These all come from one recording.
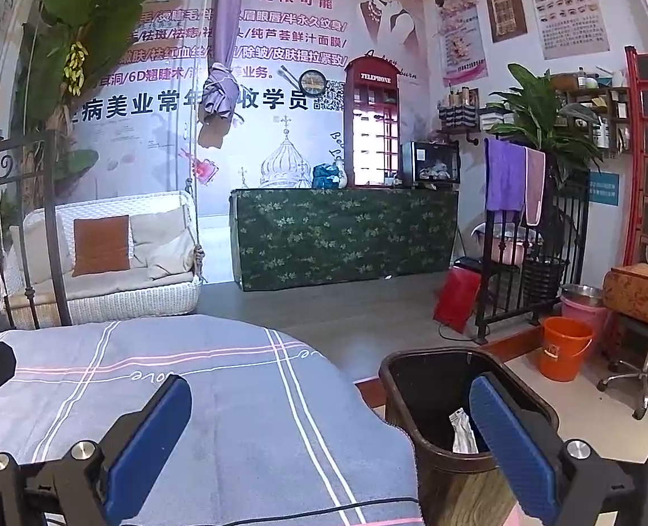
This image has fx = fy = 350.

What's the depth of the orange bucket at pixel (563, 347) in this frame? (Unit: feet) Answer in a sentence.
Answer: It's roughly 4.2ft from the lens.
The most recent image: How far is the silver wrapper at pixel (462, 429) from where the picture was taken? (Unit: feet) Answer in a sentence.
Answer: I'd say 1.7ft.
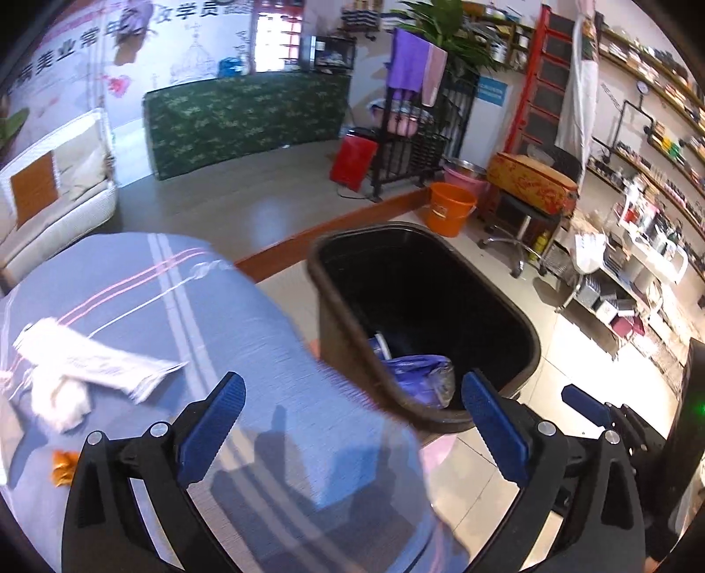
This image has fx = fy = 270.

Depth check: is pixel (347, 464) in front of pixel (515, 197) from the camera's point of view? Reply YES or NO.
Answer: YES.
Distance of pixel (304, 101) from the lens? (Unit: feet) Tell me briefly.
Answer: Close to 6.2ft.
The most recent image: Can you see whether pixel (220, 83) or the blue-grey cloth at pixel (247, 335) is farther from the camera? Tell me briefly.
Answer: Looks like pixel (220, 83).
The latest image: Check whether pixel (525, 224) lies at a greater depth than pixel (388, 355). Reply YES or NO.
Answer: YES.
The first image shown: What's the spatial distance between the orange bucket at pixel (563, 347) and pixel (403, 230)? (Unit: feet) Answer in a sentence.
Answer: I get 5.3ft.
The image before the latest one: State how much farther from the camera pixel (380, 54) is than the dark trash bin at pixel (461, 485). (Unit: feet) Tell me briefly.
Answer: By about 8.1ft.
